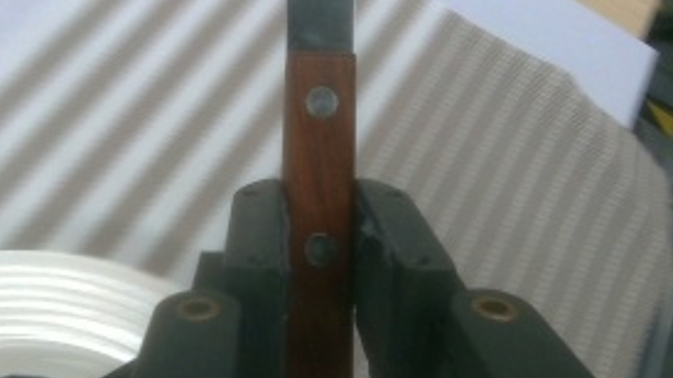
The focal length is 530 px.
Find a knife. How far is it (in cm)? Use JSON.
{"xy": [318, 175], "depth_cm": 8.7}
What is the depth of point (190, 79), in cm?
23.4
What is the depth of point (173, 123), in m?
0.23
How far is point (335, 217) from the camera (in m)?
0.09
